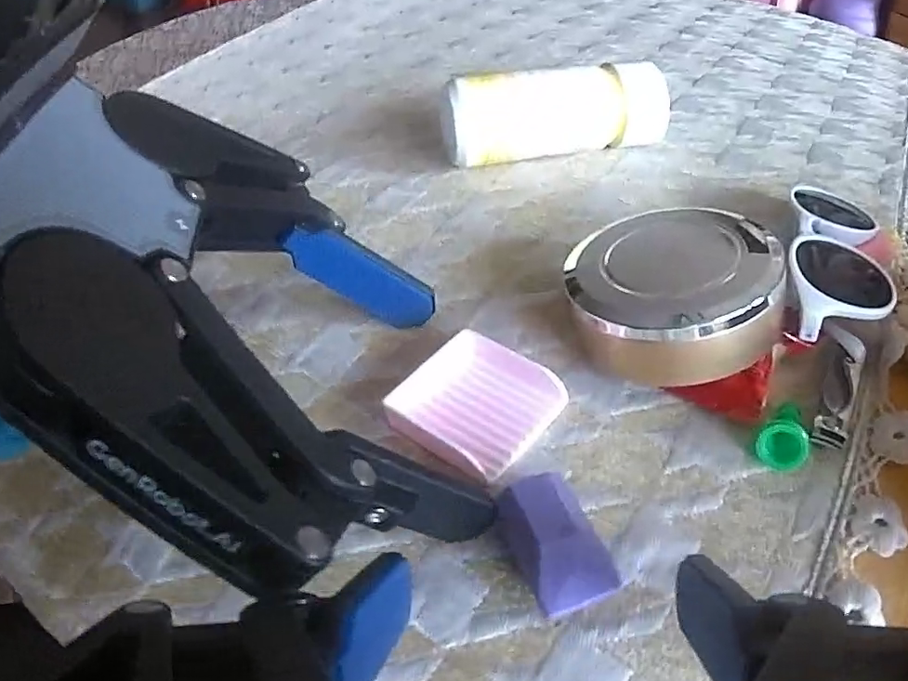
**Question:** Could you work out how the purple block at <560, 544> must move to reach the pink ribbed block at <477, 405>, in terms of the camera's left/right, up/down and forward/back?
**Answer:** 25 millimetres left; 35 millimetres up; 37 millimetres forward

**Question:** Is the purple block at <560, 544> too big across to fit between gripper fingers set to 39 millimetres? Return a boolean.
**Answer:** false

